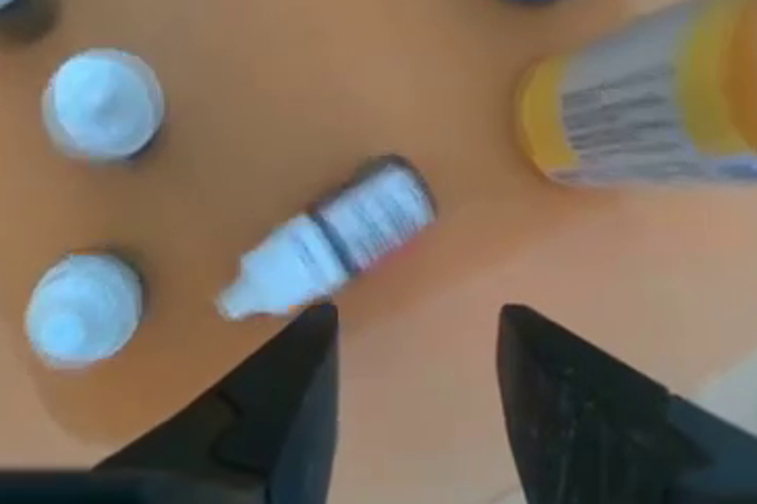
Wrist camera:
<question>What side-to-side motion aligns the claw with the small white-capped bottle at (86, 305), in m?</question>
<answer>left 0.053</answer>
